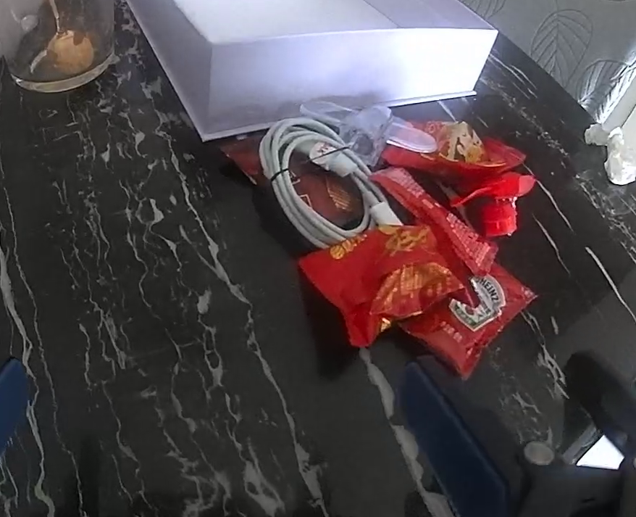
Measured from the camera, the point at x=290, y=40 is 200 millimeters away.
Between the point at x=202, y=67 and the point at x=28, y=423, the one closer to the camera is the point at x=28, y=423.
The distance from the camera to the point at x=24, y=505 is 112 millimeters.
